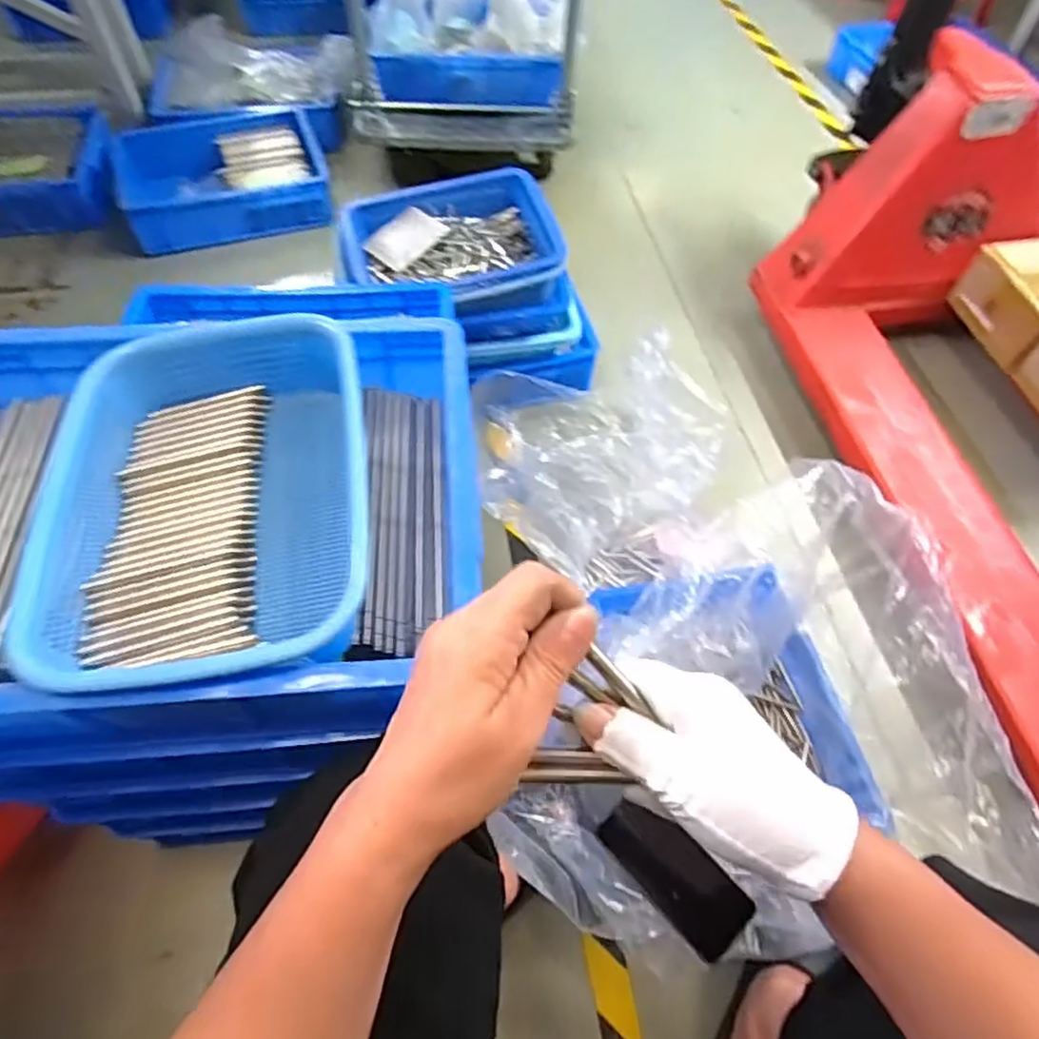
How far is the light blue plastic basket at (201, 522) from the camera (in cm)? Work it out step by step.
Endpoints: (184, 326), (184, 683)
Actual size ≈ 25.4 cm
Size in the image = 683 - 326 = 357 px
Focal length ≈ 660 px
Distance from the camera = focal length * actual size / size in the image = 660 * 25.4 / 357 = 47.0 cm
